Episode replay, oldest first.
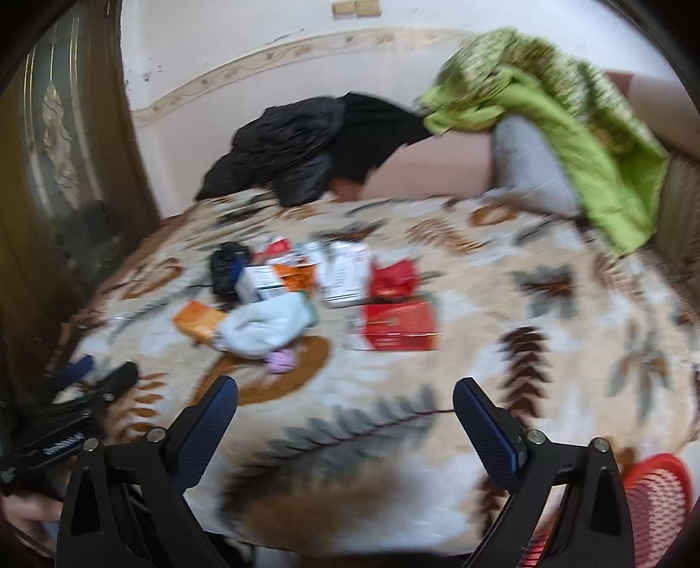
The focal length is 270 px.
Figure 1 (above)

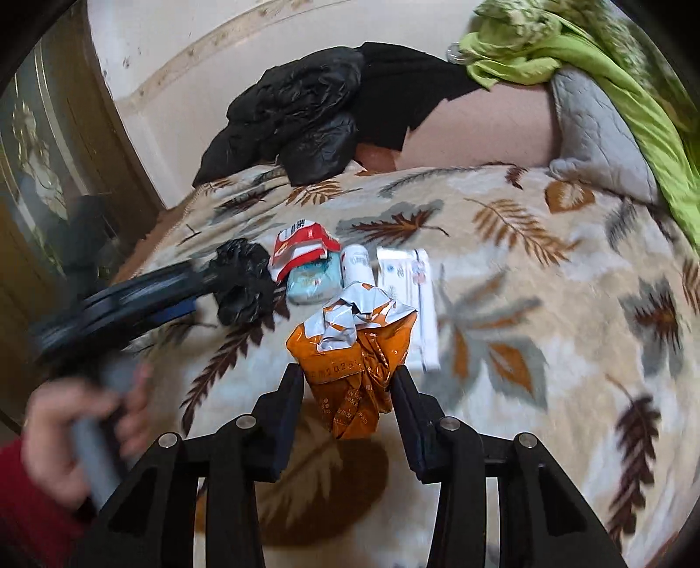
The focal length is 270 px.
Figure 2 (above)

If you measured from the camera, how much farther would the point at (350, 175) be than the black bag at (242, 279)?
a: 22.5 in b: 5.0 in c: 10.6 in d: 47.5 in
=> c
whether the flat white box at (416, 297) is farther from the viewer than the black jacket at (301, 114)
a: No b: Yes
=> a
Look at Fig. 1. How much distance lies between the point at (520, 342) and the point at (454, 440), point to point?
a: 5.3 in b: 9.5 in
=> a
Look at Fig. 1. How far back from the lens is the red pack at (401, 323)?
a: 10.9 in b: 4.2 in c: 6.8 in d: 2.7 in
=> a
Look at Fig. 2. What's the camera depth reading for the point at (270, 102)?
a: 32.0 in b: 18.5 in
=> b
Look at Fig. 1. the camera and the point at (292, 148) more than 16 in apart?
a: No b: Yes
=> b
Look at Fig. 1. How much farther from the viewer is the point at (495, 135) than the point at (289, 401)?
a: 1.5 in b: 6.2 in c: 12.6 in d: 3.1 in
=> c
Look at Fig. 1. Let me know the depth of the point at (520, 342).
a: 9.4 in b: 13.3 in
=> a
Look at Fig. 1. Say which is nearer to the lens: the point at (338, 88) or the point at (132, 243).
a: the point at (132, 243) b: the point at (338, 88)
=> b
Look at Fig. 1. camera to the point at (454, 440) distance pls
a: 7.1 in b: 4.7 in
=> a
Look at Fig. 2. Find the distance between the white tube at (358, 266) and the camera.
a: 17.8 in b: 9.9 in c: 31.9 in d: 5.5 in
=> b
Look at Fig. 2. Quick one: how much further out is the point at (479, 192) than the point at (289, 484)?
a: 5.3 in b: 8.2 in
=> b
